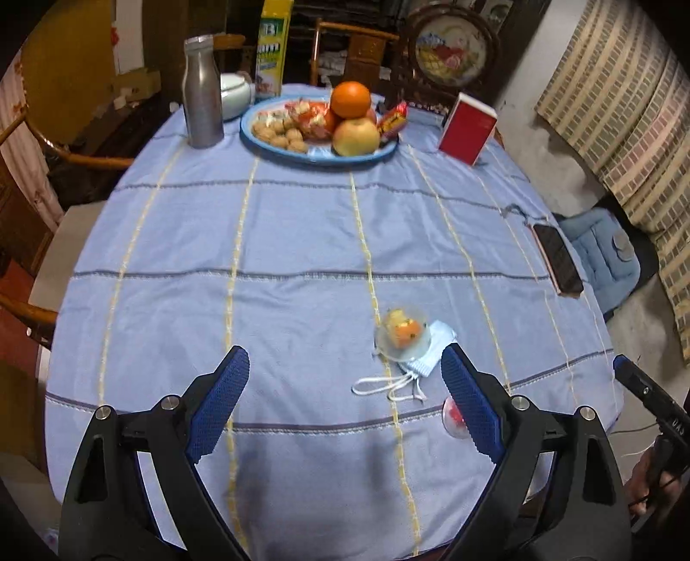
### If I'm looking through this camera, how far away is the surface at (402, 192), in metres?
0.412 m

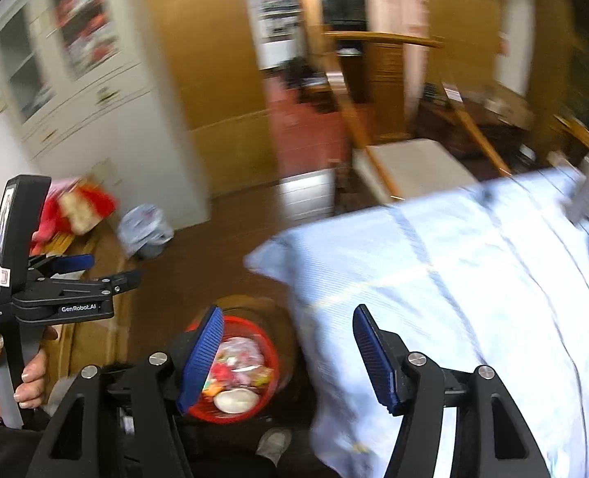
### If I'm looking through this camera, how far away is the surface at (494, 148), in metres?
1.484 m

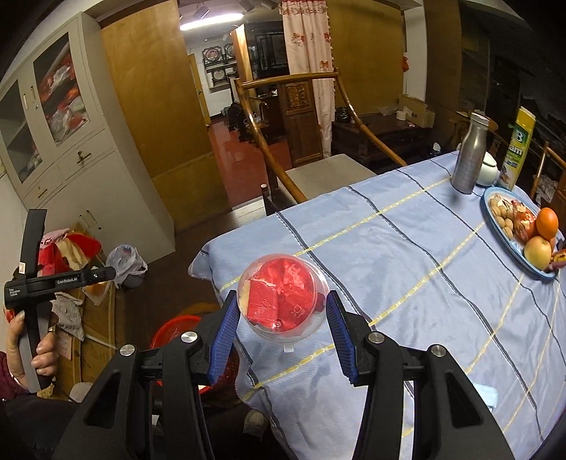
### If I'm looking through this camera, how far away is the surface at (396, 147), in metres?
1.690 m

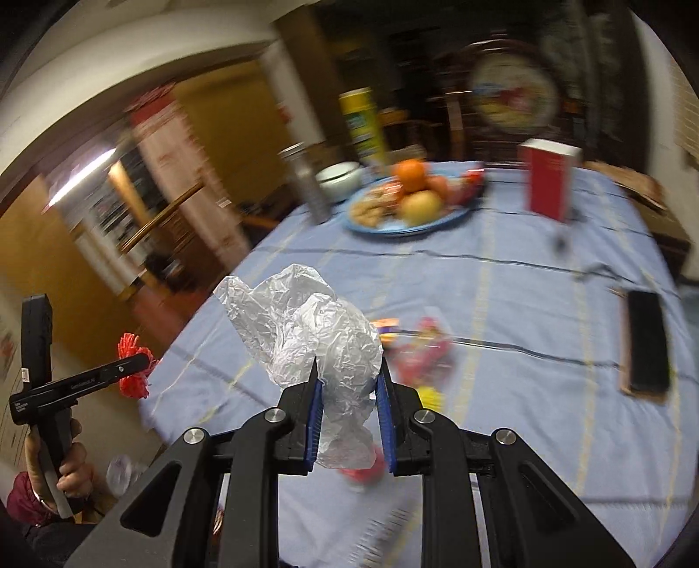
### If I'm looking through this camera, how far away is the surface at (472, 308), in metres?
0.337 m

